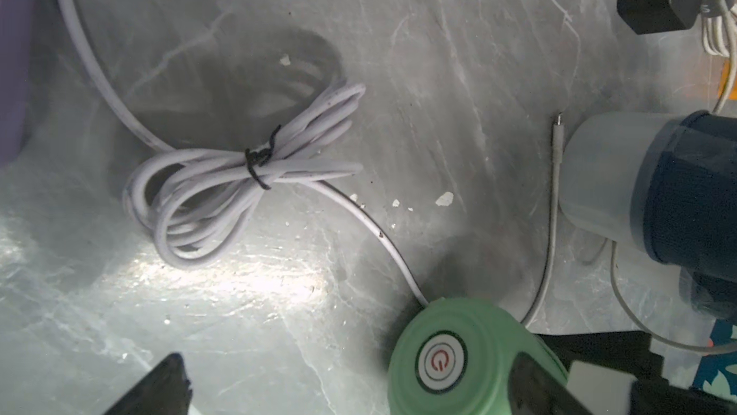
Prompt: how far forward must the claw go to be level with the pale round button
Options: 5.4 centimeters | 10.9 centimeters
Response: 5.4 centimeters

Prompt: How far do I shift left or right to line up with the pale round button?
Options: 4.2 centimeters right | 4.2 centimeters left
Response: 4.2 centimeters right

